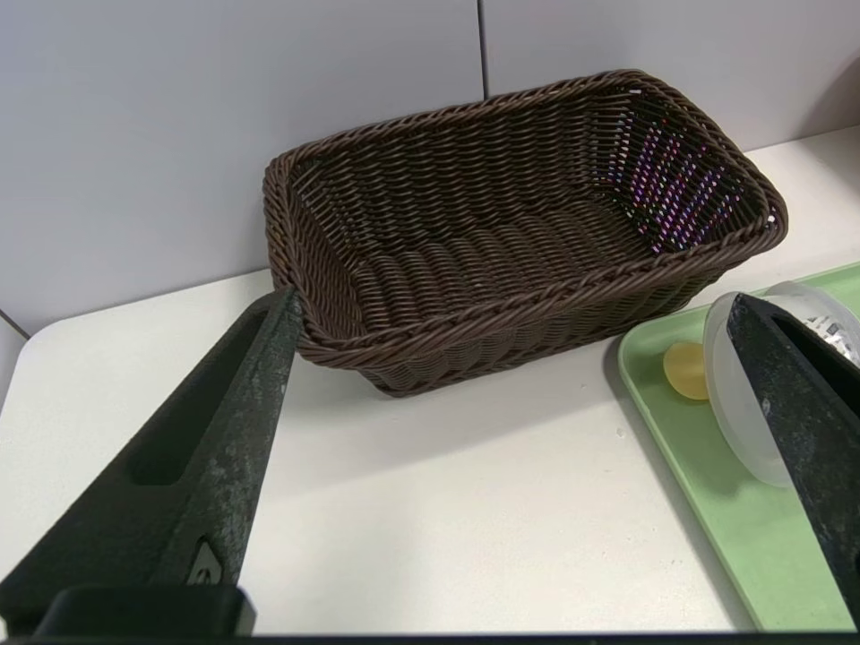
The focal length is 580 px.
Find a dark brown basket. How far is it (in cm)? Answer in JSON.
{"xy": [513, 222], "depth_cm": 47.9}
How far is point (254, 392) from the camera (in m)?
0.09
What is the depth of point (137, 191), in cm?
40.9
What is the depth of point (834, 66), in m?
0.49
